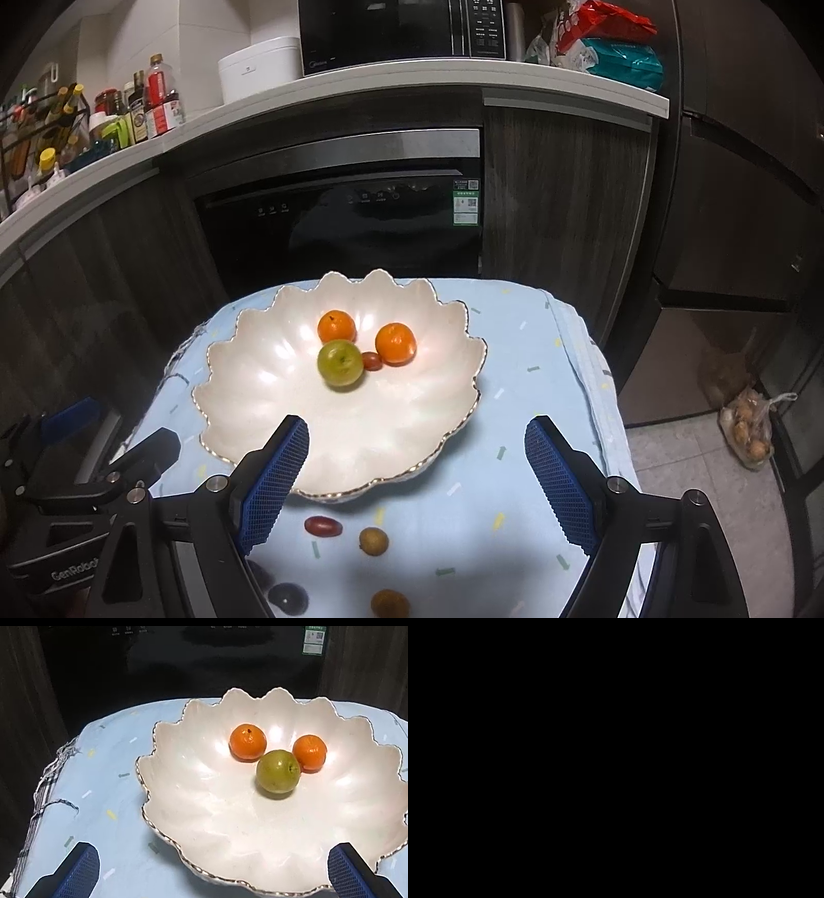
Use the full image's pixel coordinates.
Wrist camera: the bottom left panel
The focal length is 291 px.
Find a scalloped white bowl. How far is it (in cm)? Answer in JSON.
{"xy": [217, 831], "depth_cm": 28.7}
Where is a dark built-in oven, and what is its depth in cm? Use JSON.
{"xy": [183, 655], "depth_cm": 54.3}
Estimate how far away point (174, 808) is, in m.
0.29
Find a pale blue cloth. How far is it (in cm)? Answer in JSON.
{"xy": [104, 801], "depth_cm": 32.2}
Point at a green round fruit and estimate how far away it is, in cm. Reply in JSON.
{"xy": [277, 771], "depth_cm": 29.5}
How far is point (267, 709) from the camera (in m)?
0.38
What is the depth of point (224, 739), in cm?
37.2
